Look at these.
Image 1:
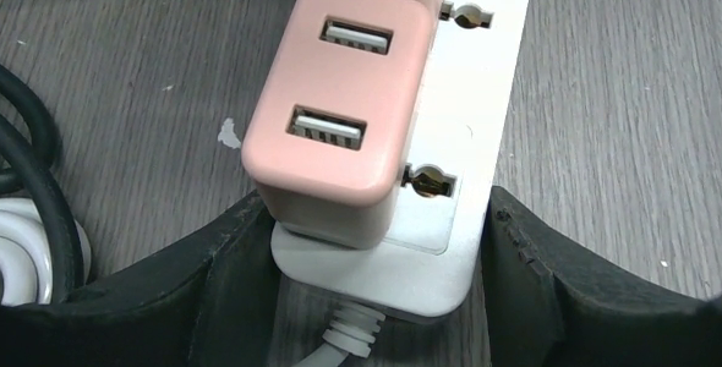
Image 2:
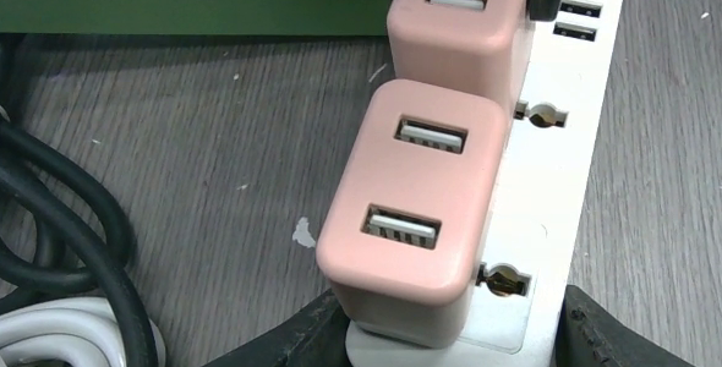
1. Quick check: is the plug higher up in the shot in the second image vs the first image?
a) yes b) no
b) no
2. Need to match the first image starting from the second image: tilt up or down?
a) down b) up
a) down
